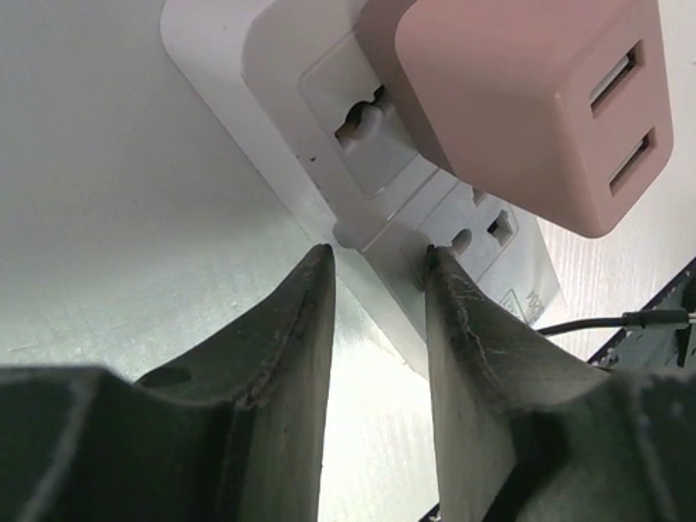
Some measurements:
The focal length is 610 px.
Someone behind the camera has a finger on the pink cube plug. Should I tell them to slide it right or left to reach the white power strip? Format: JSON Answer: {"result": "left"}
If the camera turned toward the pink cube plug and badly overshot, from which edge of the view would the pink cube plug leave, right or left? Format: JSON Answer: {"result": "left"}
